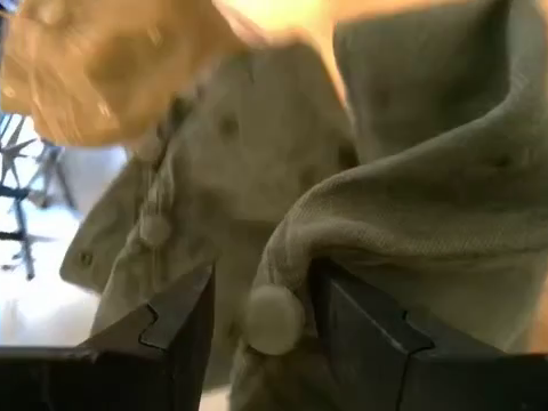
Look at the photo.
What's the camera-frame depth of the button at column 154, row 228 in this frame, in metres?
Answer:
0.179 m from the camera.
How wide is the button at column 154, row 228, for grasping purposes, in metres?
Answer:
I'd say 0.016 m.
